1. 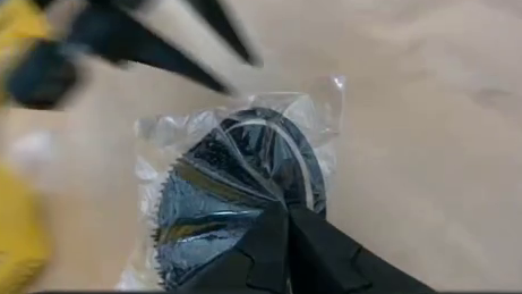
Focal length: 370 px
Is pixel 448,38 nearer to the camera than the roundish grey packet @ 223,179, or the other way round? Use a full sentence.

From the camera's viewpoint, the closer of the roundish grey packet @ 223,179 and pixel 448,38 is the roundish grey packet @ 223,179.

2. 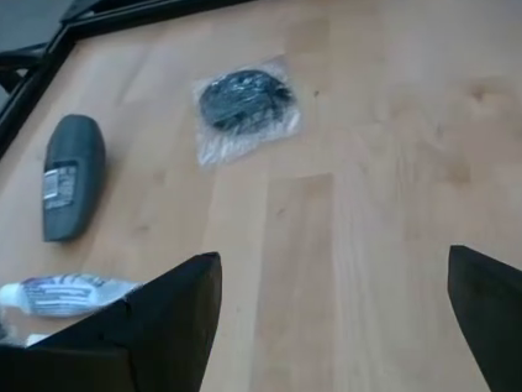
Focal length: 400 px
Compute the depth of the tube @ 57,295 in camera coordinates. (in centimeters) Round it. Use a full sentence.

Seen from the camera, the tube @ 57,295 lies at a depth of 28 cm.

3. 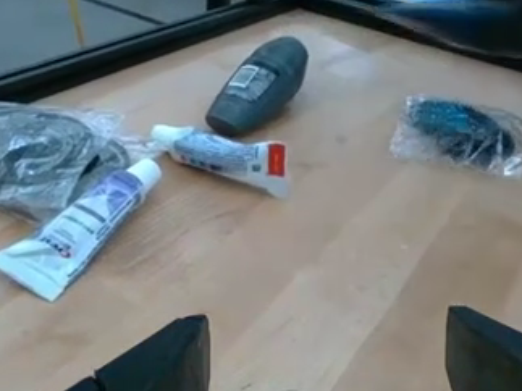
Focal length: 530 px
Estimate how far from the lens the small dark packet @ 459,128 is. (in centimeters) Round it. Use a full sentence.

Seen from the camera, the small dark packet @ 459,128 lies at a depth of 40 cm.

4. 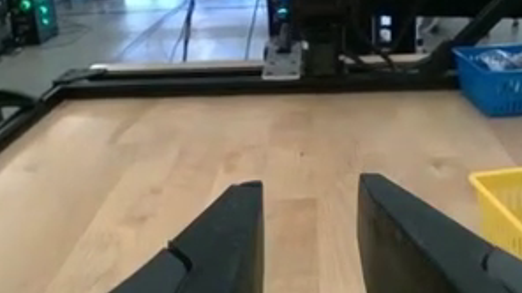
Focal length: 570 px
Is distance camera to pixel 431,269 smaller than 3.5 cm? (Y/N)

N

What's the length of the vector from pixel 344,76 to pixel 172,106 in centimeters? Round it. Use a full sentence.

From pixel 344,76 to pixel 172,106 it is 23 cm.

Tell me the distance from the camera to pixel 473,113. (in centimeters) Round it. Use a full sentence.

The distance from the camera to pixel 473,113 comes out to 66 cm.

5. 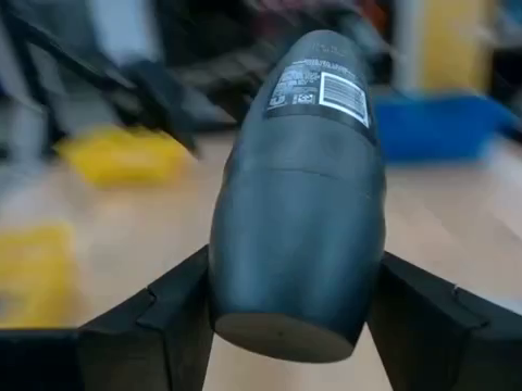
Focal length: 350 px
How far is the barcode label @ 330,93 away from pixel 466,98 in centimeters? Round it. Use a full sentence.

The Euclidean distance from the barcode label @ 330,93 to pixel 466,98 measures 43 cm.

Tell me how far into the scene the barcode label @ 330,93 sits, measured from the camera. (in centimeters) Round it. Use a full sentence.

The barcode label @ 330,93 is at a depth of 10 cm.

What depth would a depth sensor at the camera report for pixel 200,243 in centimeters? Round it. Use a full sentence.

From the viewpoint of this photo, pixel 200,243 is 33 cm away.

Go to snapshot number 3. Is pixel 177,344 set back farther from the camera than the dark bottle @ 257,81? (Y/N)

N

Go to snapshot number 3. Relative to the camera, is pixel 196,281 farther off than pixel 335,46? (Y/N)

N

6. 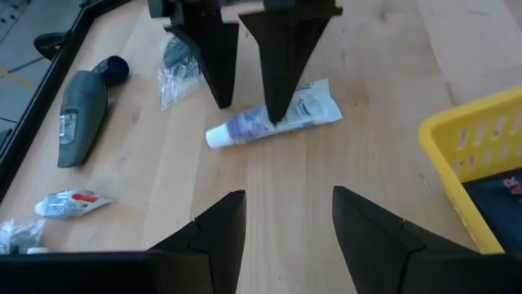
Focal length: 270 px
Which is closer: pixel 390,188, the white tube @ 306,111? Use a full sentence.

In the comparison between pixel 390,188 and the white tube @ 306,111, the closer to the camera is pixel 390,188.

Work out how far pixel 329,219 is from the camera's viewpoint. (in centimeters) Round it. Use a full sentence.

The distance from the camera to pixel 329,219 comes out to 16 cm.

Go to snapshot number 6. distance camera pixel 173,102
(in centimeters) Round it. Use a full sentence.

The depth of pixel 173,102 is 28 cm.

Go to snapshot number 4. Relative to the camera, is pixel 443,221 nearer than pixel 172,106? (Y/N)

Y

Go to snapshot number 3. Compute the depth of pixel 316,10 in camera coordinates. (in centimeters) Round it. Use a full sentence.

The distance from the camera to pixel 316,10 comes out to 65 cm.

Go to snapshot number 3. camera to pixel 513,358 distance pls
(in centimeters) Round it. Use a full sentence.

Along the camera's viewing axis, pixel 513,358 is 8 cm out.

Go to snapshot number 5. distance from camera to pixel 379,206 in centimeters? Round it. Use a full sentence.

Pixel 379,206 has a depth from the camera of 9 cm.

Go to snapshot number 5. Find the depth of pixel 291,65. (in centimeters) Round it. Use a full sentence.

Pixel 291,65 sits 11 cm from the camera.

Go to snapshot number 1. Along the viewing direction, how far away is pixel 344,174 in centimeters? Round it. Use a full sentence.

Pixel 344,174 has a depth from the camera of 18 cm.

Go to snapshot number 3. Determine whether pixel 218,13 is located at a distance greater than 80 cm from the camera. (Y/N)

N

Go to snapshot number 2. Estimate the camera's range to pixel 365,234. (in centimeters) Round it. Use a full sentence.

The camera sees pixel 365,234 at a depth of 25 cm.

